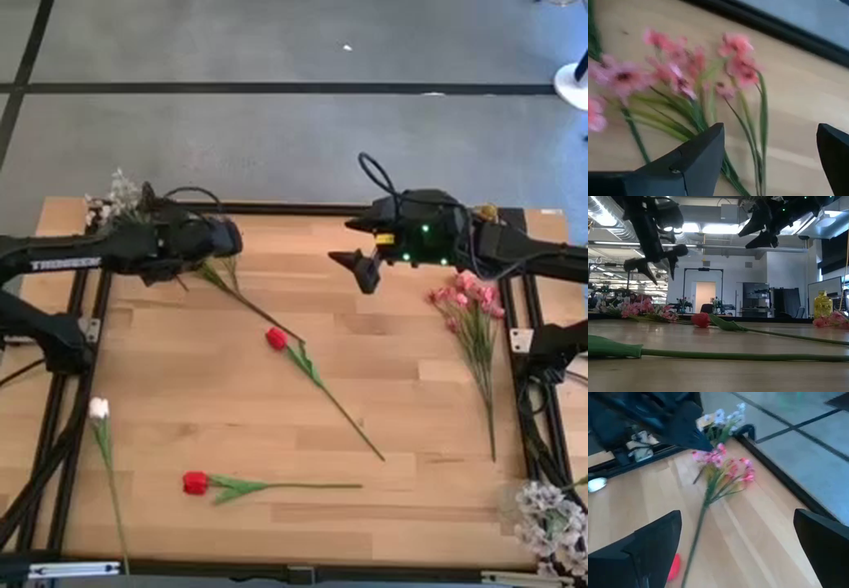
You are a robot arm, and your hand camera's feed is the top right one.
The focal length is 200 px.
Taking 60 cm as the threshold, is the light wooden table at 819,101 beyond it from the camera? no
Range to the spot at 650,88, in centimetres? Roughly 23.1 cm from the viewpoint.
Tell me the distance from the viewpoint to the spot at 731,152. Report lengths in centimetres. I'd estimate 23.7 cm.
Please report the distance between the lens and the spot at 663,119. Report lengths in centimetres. 22.9 cm from the camera.
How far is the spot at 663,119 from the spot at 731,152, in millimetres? roughly 85 mm
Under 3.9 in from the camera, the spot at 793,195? no
